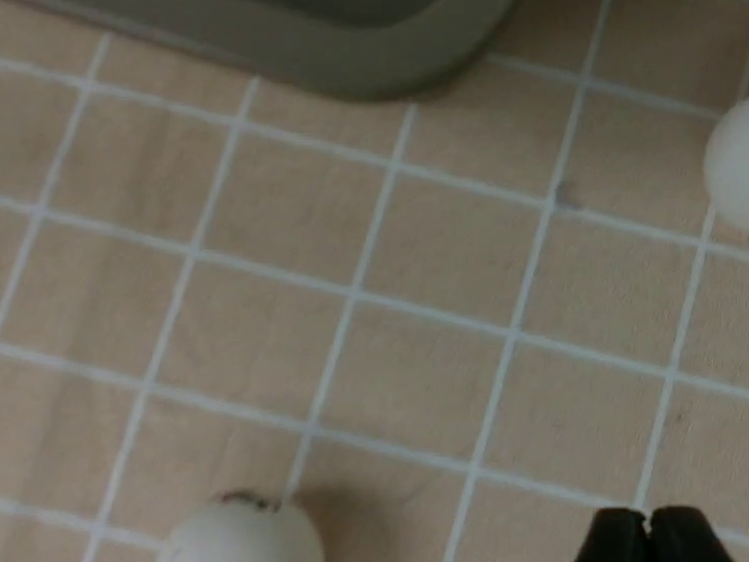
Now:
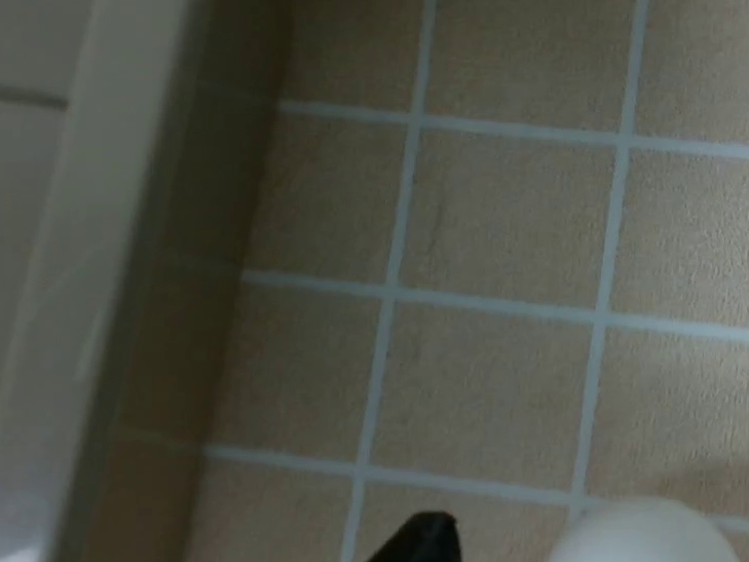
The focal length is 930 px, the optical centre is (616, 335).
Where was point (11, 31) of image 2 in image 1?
out of view
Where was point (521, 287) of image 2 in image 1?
out of view
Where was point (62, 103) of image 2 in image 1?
out of view
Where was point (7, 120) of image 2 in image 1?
out of view
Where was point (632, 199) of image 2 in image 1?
out of view
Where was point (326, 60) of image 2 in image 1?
out of view
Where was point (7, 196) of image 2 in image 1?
out of view
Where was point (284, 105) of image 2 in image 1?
out of view
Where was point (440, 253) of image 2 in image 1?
out of view
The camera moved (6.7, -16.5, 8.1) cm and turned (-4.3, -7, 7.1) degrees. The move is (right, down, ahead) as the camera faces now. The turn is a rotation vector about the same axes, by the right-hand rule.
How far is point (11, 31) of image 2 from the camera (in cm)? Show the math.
In image 1: out of view, so can't triangulate
Estimated depth ≈ 21.6 cm
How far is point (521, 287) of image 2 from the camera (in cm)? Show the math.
In image 1: out of view, so can't triangulate
Estimated depth ≈ 19.9 cm
